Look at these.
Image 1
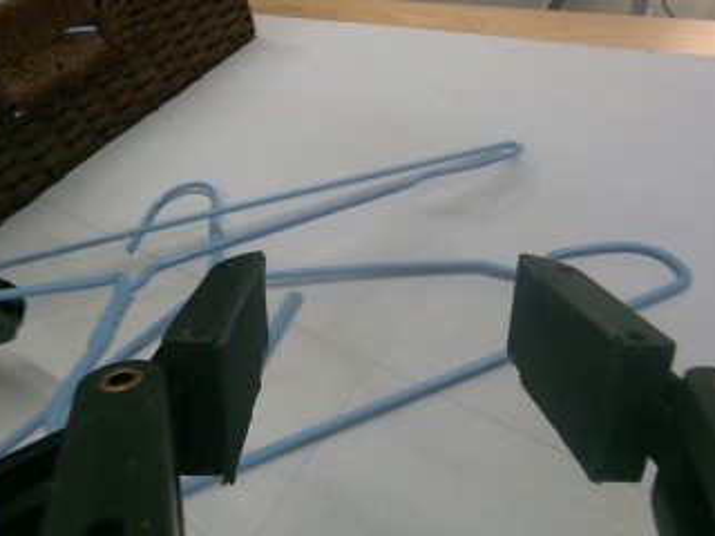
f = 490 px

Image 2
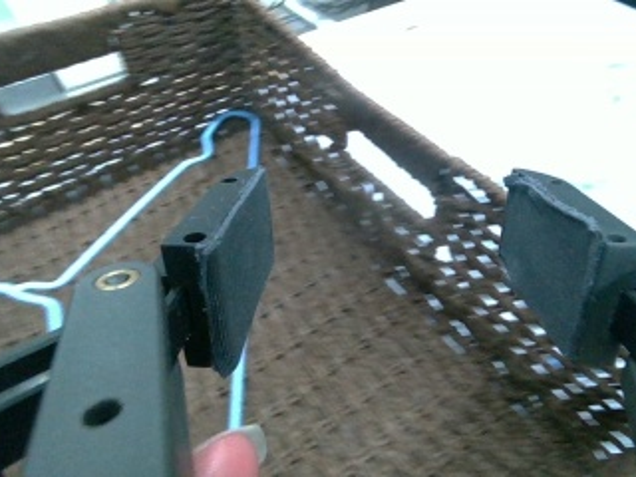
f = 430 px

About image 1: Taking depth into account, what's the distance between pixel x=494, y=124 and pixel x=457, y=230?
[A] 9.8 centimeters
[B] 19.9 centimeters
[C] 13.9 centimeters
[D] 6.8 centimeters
[A] 9.8 centimeters
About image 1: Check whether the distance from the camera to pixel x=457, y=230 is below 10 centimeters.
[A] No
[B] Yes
[A] No
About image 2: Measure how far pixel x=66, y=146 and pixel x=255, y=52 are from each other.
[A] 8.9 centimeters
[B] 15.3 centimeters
[B] 15.3 centimeters
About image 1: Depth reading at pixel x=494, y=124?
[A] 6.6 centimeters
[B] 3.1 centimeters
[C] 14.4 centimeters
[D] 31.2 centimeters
[D] 31.2 centimeters
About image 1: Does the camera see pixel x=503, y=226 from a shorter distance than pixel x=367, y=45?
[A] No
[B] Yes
[B] Yes
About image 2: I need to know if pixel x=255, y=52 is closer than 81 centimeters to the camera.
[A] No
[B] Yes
[B] Yes
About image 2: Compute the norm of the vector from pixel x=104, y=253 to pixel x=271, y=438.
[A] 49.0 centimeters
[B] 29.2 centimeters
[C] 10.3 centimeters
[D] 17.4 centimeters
[D] 17.4 centimeters
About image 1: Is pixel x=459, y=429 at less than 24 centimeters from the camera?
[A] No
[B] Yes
[B] Yes
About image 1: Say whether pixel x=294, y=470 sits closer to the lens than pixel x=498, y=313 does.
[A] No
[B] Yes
[B] Yes
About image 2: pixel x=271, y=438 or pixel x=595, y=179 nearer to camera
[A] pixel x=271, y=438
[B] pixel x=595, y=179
[A] pixel x=271, y=438
